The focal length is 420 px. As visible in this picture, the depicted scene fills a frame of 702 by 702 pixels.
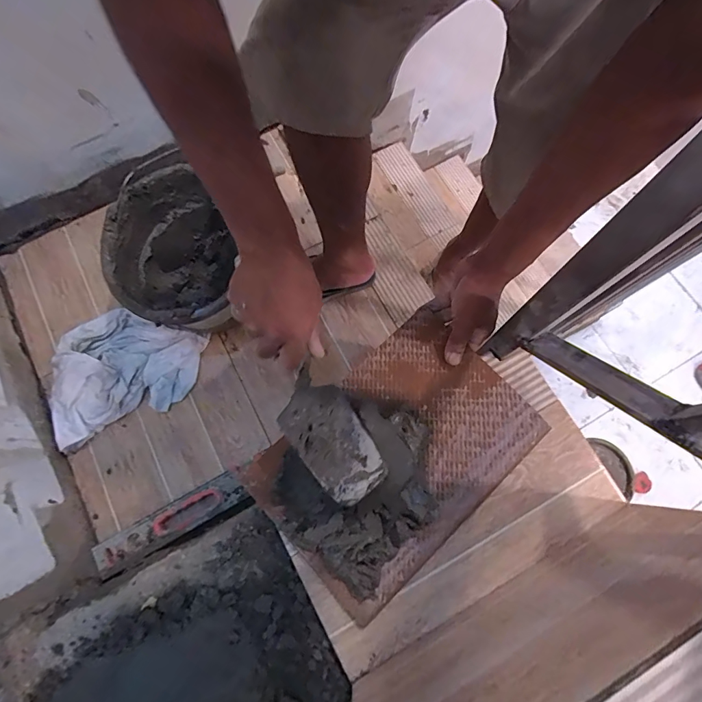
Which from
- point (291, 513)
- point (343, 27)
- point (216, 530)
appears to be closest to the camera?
point (343, 27)

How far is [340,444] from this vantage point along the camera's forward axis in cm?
48.6

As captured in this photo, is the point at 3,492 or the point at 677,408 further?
the point at 3,492

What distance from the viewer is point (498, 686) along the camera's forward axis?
1.082 feet

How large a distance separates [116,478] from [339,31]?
0.787m

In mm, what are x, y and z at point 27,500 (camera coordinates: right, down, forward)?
(-497, 230, 636)

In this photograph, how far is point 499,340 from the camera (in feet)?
1.771

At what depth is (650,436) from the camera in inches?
71.81

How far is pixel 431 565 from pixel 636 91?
0.527 m

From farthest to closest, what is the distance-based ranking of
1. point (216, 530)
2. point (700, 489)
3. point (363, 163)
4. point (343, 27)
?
1. point (700, 489)
2. point (363, 163)
3. point (216, 530)
4. point (343, 27)

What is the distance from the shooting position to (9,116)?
0.707 metres

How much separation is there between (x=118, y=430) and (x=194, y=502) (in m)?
0.214

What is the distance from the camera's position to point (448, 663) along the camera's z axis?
40.2cm

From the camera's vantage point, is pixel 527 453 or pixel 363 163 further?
pixel 363 163

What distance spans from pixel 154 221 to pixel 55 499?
1.660 feet

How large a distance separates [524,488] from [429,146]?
1191 mm

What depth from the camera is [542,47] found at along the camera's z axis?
0.484 meters

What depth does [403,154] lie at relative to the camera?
1.269 m

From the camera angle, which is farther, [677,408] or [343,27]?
[343,27]

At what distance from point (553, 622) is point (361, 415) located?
274 mm

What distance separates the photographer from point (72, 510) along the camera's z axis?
726 mm

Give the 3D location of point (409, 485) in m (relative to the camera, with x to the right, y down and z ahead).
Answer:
(0.068, 0.155, 0.480)

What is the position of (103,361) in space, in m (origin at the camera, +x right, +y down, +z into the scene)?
(-0.479, 0.022, 0.804)
